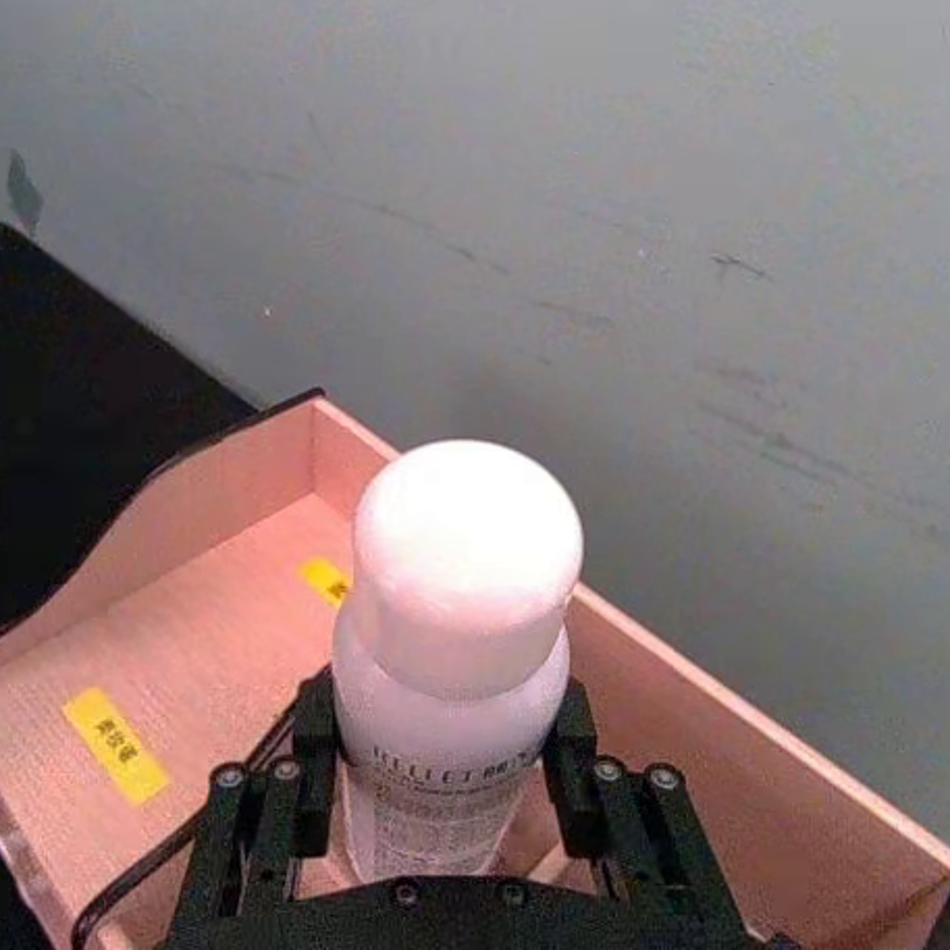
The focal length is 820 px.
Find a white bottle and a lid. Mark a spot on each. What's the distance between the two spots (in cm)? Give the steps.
White bottle: at (452, 647), depth ≈ 11.7 cm
Lid: at (470, 533), depth ≈ 11.6 cm
Offset across the image ≈ 1.7 cm
Depth offset = 11.7 - 11.6 = 0.1 cm
Straight-line distance = sqrt(offset across the image^2 + depth offset^2) = sqrt(1.7^2 + 0.1^2) = 1.7 cm
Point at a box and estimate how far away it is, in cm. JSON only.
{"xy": [77, 726], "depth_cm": 28.7}
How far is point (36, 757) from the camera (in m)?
0.277
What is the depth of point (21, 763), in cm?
27.5
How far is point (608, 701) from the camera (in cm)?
28.9
